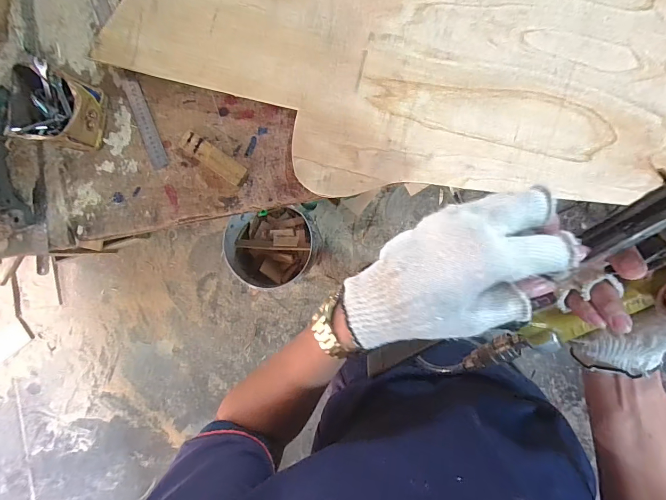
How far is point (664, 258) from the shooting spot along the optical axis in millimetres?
241

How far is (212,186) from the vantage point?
24.61 inches

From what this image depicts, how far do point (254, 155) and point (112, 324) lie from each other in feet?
3.767

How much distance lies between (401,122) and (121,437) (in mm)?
1593

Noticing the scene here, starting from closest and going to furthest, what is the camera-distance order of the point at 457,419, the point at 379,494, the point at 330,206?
1. the point at 379,494
2. the point at 457,419
3. the point at 330,206

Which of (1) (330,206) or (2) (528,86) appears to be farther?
(1) (330,206)

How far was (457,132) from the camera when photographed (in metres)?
0.578

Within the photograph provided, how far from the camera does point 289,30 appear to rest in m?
0.584

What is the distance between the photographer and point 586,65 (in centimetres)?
55.7

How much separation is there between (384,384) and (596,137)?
52.6cm

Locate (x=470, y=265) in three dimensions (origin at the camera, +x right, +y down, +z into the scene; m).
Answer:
(0.086, 0.010, 0.217)

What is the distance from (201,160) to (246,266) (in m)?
0.563

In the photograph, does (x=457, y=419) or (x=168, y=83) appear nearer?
(x=457, y=419)

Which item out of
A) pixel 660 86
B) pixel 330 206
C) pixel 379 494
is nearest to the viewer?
pixel 379 494

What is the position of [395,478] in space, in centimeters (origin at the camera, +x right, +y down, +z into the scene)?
(4.6, 16.8, 25.5)

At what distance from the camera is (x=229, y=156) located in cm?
61.7

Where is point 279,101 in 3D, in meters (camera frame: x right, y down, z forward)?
(-0.091, -0.253, 0.590)

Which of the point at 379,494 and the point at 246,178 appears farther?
the point at 246,178

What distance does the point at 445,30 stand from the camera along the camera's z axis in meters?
0.570

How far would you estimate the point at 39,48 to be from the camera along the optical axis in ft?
2.048

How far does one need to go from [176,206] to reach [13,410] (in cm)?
147.7

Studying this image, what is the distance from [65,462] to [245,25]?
1.741 meters

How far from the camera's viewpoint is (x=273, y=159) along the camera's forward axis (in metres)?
0.618
